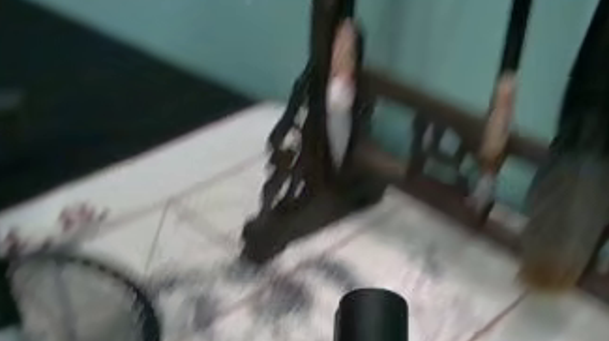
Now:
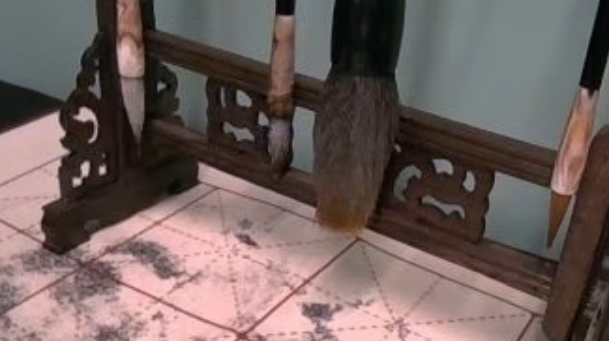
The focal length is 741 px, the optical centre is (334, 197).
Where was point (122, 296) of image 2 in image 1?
[315, 319]
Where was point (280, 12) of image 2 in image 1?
[504, 70]
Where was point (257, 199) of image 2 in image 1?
[443, 223]
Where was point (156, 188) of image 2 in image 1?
[345, 203]
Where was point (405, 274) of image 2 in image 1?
[595, 324]
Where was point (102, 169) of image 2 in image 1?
[300, 189]
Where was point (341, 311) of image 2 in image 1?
out of view
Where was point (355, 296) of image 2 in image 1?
out of view
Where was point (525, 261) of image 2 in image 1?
out of view
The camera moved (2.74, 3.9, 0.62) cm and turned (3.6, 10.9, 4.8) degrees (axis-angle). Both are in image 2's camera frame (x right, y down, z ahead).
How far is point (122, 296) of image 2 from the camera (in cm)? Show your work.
Same point in image 1: (315, 319)
Lens distortion: small
With the camera's turn undone = (315, 319) rotated by (-3.6, -10.9, -4.8) degrees = (183, 378)
Shift in y = 378 - 296 = 82 px
Pixels from centre = 378 - 197 = 181 px
Depth = (focal length * move down - pixels from centre * move ahead) / shift = (741 * 3.9 - 181 * 0.62) / 82 = (2889.9 - 112.22) / 82 = 2777.68 / 82 = 33.9 cm
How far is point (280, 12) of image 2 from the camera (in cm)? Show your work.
Same point in image 1: (504, 70)
Lens distortion: small
With the camera's turn undone = (504, 70) rotated by (-3.6, -10.9, -4.8) degrees = (351, 112)
Shift in y = 112 - 12 = 100 px
Pixels from centre = 112 - 197 = -85 px
Depth = (focal length * move down - pixels from centre * move ahead) / shift = (741 * 3.9 - (-85) * 0.62) / 100 = (2889.9 - (-52.7)) / 100 = 2942.6 / 100 = 29.4 cm
